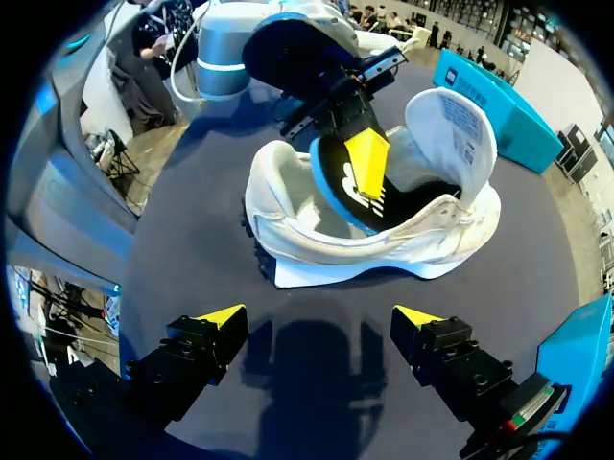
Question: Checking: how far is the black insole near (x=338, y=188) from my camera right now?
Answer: In this image, the depth of the black insole near (x=338, y=188) is roughly 10.4 centimeters.

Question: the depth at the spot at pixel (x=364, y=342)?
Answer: The z-distance from the camera to the spot at pixel (x=364, y=342) is 16.7 centimeters.

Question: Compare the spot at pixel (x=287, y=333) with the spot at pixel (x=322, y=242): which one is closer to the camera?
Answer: Between the spot at pixel (x=287, y=333) and the spot at pixel (x=322, y=242), the one more in the foreground is the spot at pixel (x=322, y=242).

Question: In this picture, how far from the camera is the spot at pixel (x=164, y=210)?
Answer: In this image, the depth of the spot at pixel (x=164, y=210) is roughly 22.6 centimeters.

